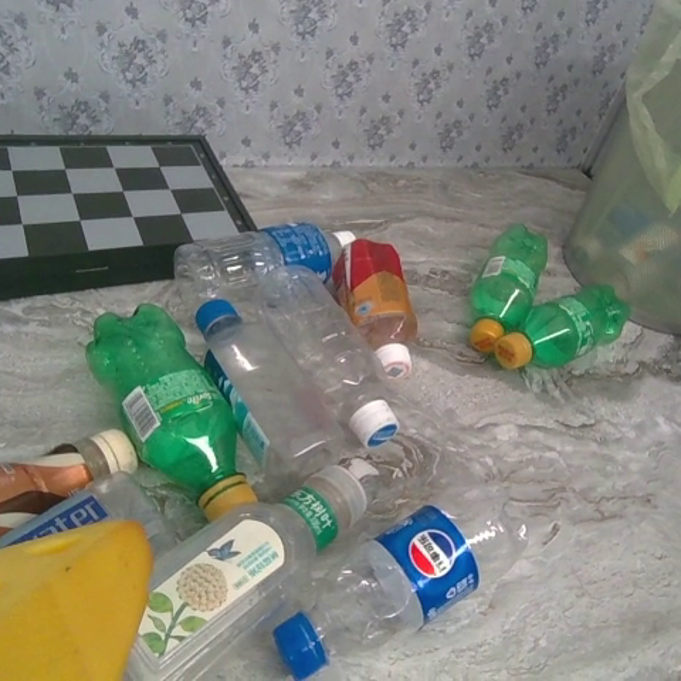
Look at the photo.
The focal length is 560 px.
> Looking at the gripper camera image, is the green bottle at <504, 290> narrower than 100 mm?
Yep.
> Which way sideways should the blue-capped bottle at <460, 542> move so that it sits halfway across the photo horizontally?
Left.
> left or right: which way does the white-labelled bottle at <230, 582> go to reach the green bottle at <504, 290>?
Right.
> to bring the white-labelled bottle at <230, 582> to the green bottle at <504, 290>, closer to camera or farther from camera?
Farther.
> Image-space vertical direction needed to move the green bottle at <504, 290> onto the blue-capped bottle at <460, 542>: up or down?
Down.
